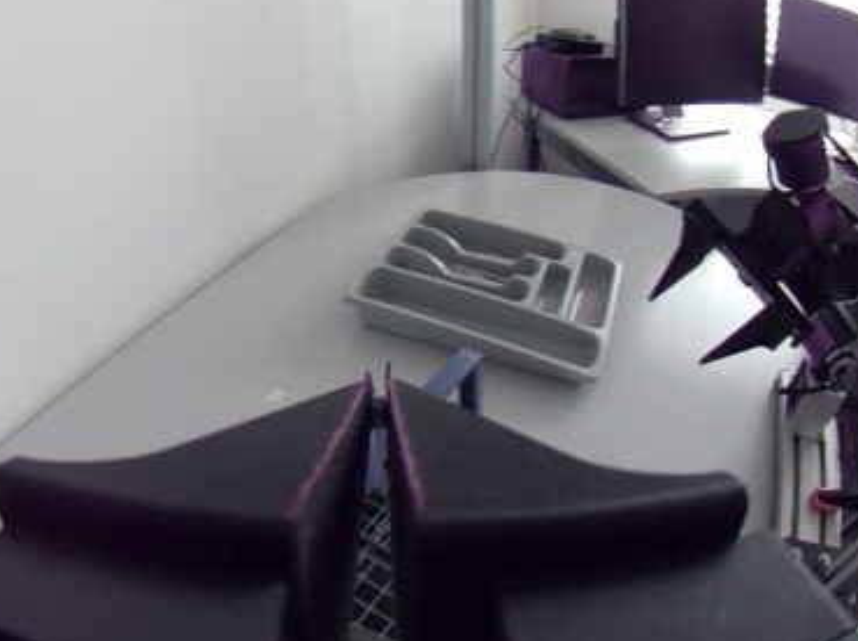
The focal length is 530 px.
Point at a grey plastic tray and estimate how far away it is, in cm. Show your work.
Pixel: (480, 284)
Opposite edges: (380, 260), (607, 322)
Size in the image = √((607 - 380)² + (322 - 260)²) = 235 px
Physical size ≈ 35.8 cm
Distance from the camera = focal length · physical size / size in the image = 530 · 35.8 / 235 = 80.7 cm
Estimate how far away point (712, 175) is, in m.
1.166
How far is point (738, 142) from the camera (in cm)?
136.6
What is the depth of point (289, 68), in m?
0.920
